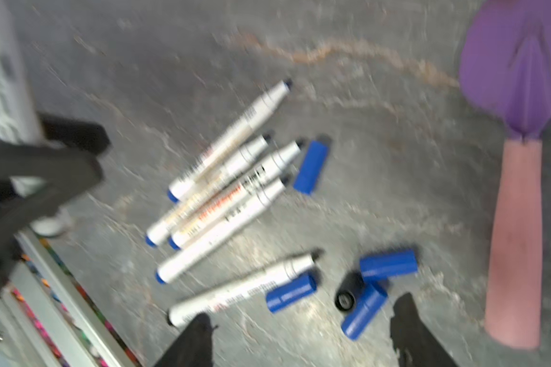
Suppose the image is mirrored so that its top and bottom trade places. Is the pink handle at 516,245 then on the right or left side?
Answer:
right
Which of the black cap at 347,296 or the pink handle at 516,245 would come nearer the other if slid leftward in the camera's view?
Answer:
the pink handle
